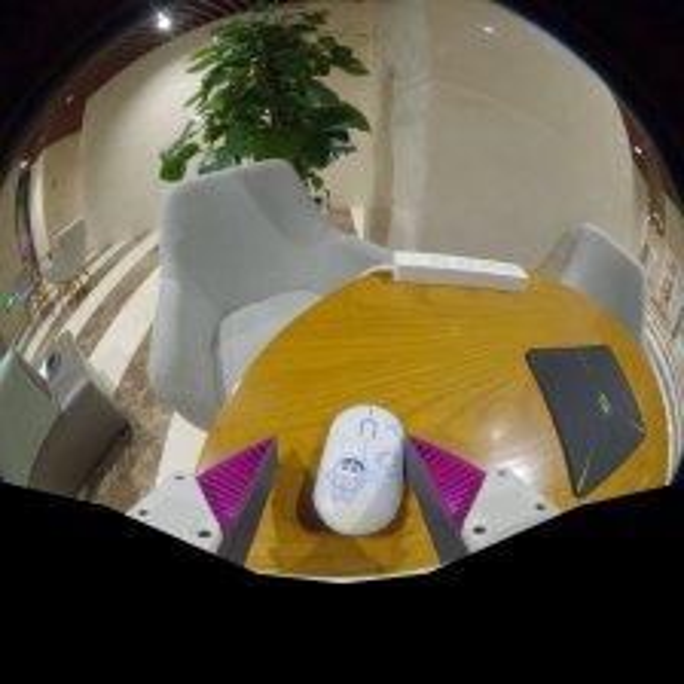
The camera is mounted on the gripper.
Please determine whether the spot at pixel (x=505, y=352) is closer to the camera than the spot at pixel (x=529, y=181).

Yep.

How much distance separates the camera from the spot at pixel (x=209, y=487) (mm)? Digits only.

95

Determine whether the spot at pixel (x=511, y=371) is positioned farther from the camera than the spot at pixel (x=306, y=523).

Yep.

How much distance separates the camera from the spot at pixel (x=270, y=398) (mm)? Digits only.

235

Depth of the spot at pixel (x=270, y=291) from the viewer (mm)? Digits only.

892

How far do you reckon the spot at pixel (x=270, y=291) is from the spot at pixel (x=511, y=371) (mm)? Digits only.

800

